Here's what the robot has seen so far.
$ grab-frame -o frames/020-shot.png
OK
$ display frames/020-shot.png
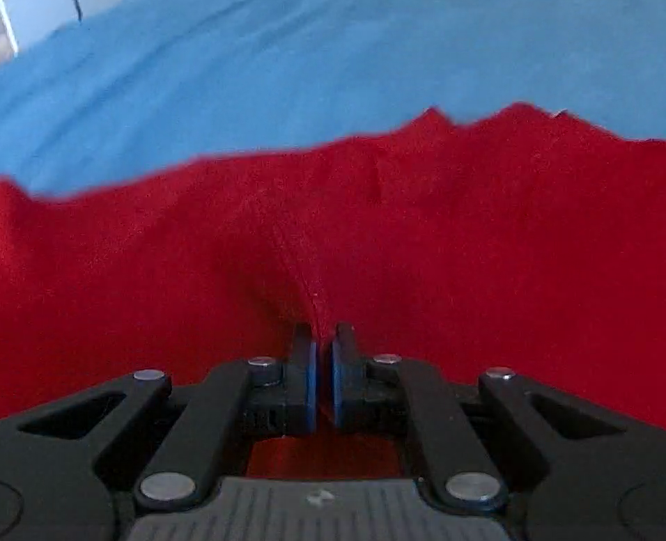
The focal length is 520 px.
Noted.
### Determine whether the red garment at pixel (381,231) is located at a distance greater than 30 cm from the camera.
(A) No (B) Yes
A

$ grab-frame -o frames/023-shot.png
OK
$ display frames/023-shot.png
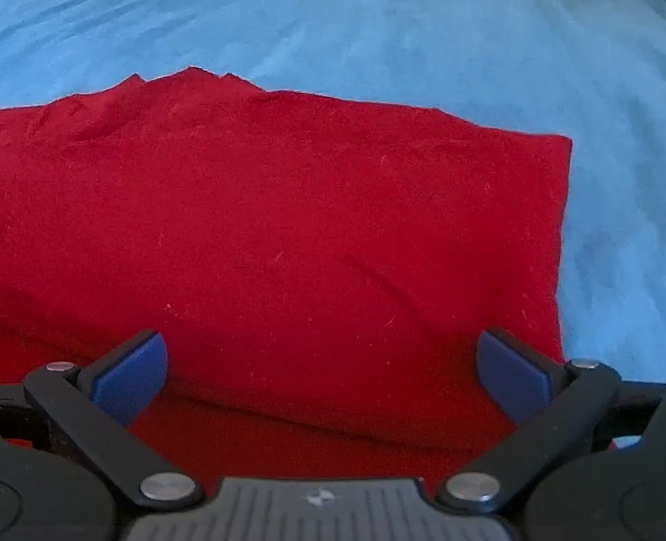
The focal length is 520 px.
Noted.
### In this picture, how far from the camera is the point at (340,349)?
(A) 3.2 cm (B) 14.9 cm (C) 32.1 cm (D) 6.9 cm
B

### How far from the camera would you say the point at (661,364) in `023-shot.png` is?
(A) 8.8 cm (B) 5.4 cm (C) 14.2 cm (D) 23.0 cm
C

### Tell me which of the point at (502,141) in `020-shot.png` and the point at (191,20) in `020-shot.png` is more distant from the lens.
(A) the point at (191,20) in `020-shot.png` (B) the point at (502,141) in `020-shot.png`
A

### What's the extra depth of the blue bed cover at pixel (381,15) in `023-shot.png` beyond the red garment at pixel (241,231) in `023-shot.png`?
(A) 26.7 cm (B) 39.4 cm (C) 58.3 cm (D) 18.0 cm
A

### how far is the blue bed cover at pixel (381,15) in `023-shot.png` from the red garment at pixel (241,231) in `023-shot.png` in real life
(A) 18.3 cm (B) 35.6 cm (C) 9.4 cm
B

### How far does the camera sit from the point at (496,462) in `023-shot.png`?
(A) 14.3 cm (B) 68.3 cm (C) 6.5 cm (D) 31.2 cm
C

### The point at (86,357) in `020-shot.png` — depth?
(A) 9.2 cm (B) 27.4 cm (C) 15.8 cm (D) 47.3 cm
C

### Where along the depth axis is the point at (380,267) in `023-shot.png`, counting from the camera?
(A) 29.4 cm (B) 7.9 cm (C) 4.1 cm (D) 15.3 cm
D

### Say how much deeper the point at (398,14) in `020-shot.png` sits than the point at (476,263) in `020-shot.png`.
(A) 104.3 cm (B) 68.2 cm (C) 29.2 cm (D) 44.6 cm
C

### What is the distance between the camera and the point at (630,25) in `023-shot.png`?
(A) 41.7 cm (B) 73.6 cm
A

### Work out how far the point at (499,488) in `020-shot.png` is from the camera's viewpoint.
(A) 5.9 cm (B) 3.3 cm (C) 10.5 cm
A

